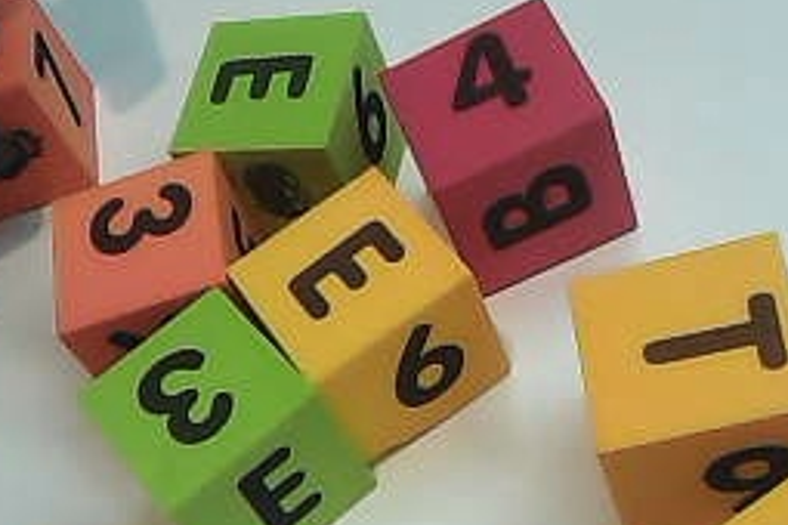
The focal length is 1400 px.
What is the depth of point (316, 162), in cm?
40.2
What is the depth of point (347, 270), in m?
0.368
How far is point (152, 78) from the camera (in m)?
0.505
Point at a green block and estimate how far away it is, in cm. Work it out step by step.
Position in the image: (236, 443)
Edge pixels: (155, 498), (305, 379)
Span in the image = √((305 - 155)² + (498 - 379)²) = 191 px
Physical span ≈ 4.8 cm
Depth = focal length · physical span / span in the image = 1400 · 4.8 / 191 = 35.2 cm
